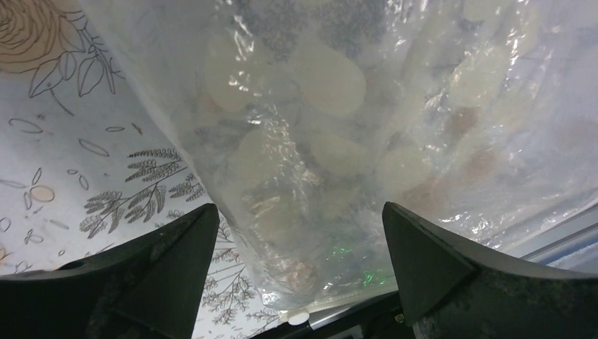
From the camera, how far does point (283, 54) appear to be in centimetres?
13.4

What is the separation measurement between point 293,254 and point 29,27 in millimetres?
166

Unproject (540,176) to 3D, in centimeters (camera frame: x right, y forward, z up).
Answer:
(17.0, 21.5, -0.2)

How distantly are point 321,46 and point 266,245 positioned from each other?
0.118 metres

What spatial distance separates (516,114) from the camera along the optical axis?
0.596ft

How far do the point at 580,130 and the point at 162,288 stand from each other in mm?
261

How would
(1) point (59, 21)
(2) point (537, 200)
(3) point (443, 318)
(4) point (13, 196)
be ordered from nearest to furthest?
(3) point (443, 318) < (1) point (59, 21) < (4) point (13, 196) < (2) point (537, 200)

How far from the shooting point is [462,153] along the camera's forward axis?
0.616ft

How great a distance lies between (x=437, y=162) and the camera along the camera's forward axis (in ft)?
0.613

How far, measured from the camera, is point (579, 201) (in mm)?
240

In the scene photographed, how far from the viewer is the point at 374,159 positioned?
0.174 m

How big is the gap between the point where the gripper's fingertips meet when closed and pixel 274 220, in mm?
36

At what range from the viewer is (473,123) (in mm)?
178

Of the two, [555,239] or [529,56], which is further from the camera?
[555,239]

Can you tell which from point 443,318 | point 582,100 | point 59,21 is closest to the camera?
point 443,318

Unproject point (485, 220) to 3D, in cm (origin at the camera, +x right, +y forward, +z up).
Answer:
(13.8, 22.7, -3.6)

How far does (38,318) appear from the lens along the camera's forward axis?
0.174 ft

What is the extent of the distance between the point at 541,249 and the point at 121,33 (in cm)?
33.7

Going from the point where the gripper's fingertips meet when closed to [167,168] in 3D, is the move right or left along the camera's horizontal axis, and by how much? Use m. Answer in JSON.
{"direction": "left", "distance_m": 0.065}

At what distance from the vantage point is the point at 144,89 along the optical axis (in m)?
0.128

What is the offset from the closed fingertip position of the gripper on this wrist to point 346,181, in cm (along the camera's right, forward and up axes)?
(2.7, 2.9, 1.3)

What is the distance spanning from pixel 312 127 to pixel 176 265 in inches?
3.53

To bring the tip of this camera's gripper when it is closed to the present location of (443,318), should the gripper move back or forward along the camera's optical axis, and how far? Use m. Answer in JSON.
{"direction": "back", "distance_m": 0.062}

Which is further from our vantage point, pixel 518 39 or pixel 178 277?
pixel 518 39

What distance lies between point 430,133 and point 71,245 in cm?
20.4

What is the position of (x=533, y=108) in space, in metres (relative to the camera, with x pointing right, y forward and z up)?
(0.140, 0.183, 0.039)

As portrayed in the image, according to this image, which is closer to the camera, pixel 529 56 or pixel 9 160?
pixel 9 160
